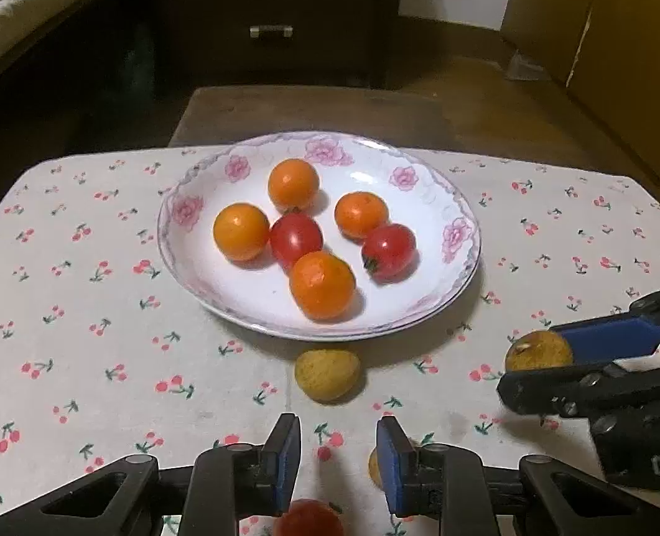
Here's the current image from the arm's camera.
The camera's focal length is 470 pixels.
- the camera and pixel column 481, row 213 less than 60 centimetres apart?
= Yes
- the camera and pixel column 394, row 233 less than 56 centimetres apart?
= Yes
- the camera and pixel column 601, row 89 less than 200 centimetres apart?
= Yes
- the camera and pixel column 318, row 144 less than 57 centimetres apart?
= Yes
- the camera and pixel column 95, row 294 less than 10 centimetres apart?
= No
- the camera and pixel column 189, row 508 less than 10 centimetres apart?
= Yes
